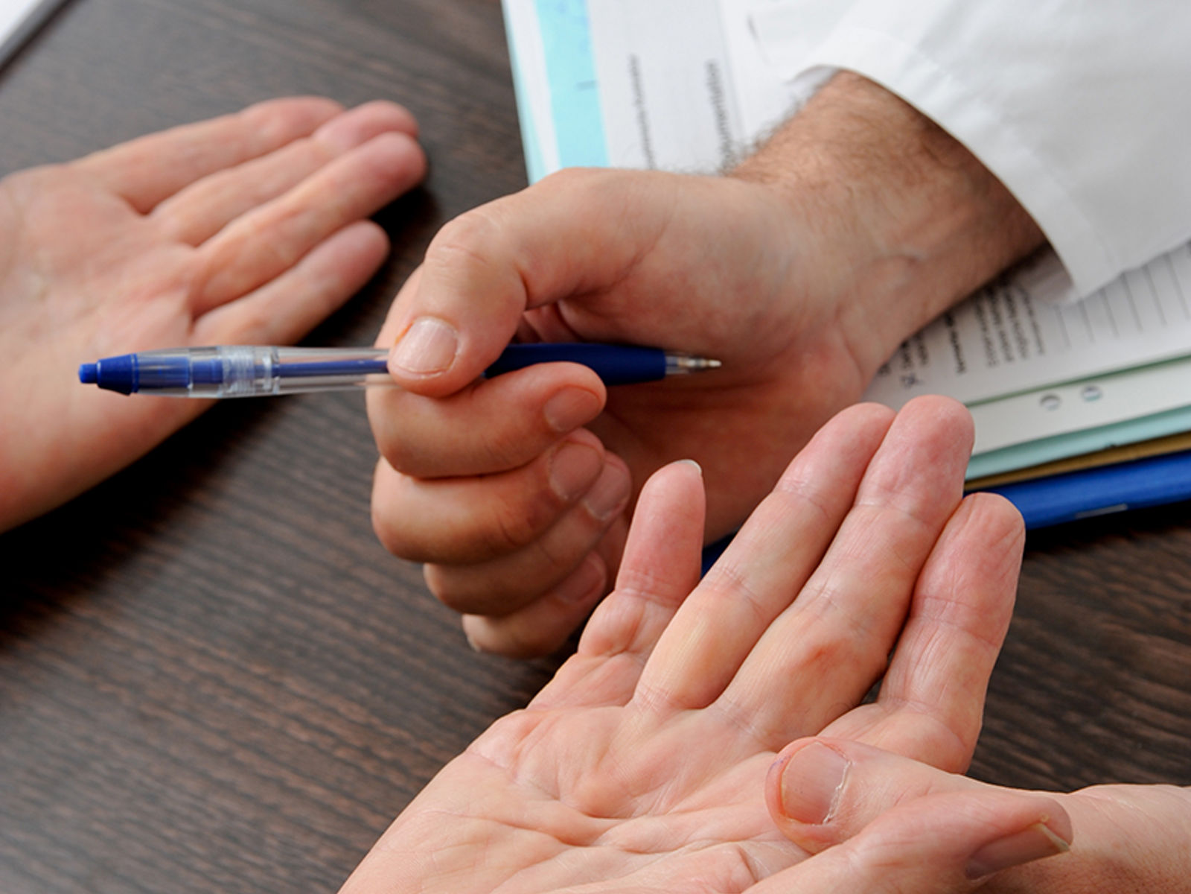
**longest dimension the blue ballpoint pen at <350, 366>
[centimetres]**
about 14.2 centimetres

